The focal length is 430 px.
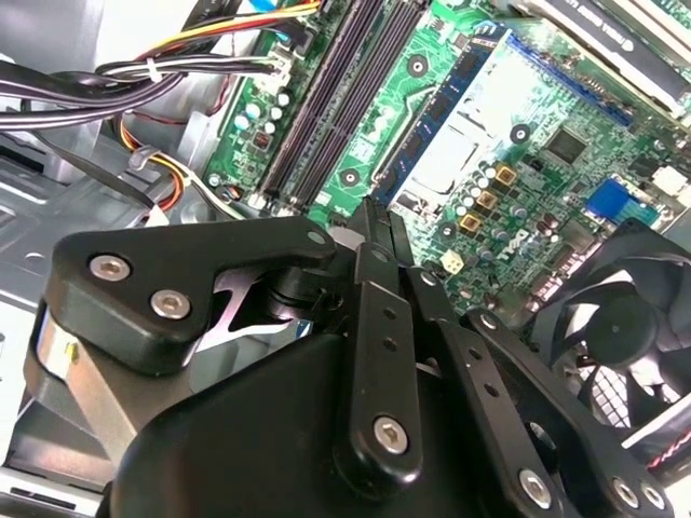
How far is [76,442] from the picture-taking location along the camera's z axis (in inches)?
8.27

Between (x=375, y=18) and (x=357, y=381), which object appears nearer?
(x=357, y=381)

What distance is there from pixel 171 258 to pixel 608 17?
0.186 metres

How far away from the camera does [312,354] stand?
3.24 inches

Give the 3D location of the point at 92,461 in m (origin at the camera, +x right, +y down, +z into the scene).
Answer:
(-0.125, 0.102, 0.210)

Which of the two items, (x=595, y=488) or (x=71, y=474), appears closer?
(x=595, y=488)

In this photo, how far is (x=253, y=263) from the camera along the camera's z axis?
0.095m

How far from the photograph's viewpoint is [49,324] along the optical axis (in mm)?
73

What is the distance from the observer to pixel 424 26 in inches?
8.95

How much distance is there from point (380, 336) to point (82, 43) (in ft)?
0.875

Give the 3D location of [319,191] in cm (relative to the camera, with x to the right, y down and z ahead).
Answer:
(-1.6, -4.1, 27.1)

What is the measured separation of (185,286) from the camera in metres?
0.078

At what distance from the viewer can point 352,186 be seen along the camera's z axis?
0.271 meters

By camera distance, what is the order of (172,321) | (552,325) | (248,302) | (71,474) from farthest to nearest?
(552,325) > (71,474) > (248,302) > (172,321)

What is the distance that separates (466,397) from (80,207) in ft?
0.608

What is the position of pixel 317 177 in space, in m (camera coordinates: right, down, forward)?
(-0.016, -0.049, 0.266)

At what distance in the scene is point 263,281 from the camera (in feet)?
0.357

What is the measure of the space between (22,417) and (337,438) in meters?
0.208

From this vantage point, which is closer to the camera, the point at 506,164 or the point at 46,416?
the point at 46,416

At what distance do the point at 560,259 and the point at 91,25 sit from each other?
1.084 feet

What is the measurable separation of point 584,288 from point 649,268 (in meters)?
0.038

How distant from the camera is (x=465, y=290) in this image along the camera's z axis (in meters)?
0.312

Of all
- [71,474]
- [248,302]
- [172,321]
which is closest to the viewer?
[172,321]
